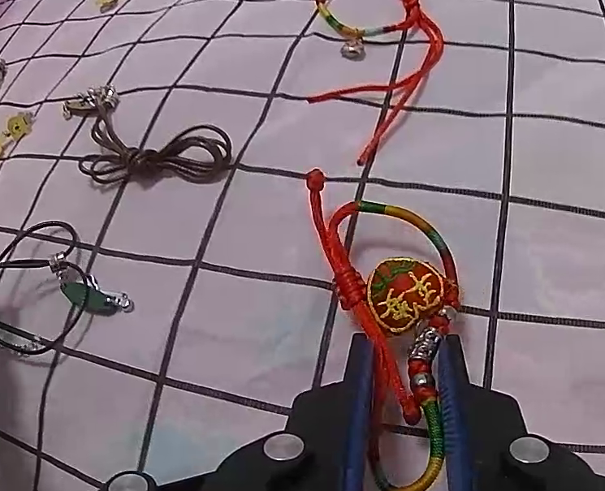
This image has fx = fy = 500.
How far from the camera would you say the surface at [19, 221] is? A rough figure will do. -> 20 centimeters
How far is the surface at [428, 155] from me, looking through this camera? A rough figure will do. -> 17 centimeters
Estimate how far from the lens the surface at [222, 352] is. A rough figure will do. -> 15 centimeters
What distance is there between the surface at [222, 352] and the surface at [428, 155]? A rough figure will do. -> 9 centimeters
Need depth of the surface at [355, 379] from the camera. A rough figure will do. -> 10 centimeters
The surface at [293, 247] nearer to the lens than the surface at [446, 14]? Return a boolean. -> True
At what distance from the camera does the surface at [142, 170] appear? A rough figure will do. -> 19 centimeters
